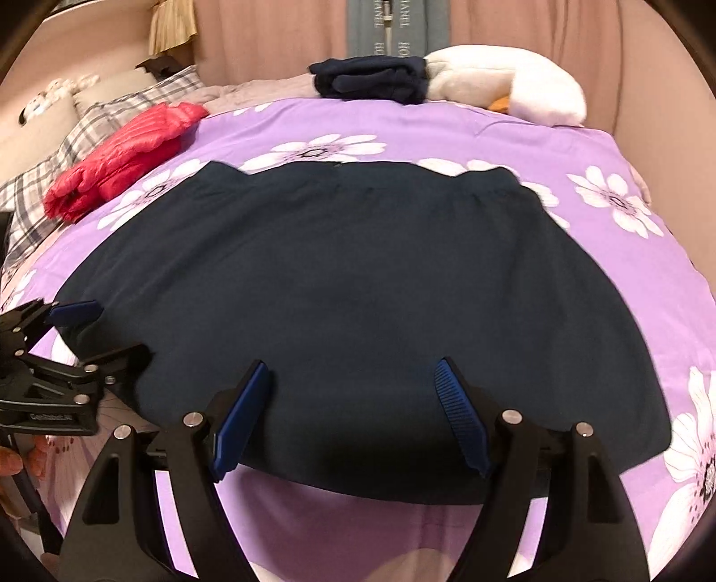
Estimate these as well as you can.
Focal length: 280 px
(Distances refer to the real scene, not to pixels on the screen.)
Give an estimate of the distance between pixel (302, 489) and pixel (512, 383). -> I get 4.7 in.
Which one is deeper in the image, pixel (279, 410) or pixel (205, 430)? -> Pixel (279, 410) is further away.
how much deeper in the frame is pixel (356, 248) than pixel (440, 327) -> Pixel (356, 248) is farther by 2.1 in.
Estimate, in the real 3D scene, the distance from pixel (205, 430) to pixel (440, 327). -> roughly 5.0 in
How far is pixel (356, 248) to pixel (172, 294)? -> Roughly 5.9 in in a straight line.
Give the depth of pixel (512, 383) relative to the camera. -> The camera is 4.8 in from pixel (512, 383).
